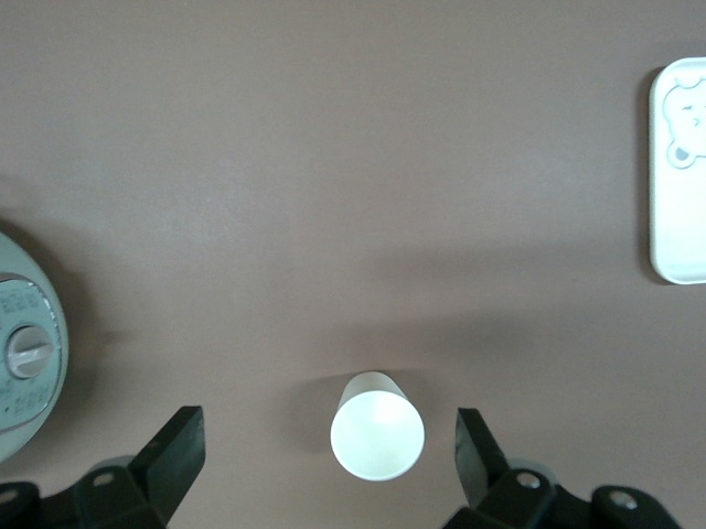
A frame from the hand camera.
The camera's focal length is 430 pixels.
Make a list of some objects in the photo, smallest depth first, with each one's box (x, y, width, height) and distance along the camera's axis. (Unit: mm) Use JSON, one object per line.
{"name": "white cup", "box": [331, 371, 94, 111], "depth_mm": 344}
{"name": "white plastic case", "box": [650, 57, 56, 227], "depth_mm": 424}

